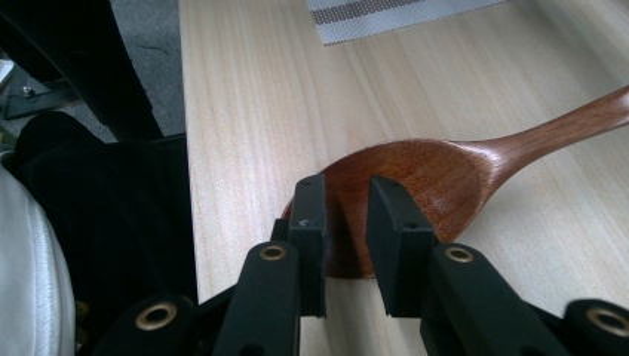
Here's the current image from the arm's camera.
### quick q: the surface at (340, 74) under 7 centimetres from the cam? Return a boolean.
False

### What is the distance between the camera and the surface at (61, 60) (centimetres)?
30.5 centimetres or so.

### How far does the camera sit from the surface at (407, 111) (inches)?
About 5.4 inches.

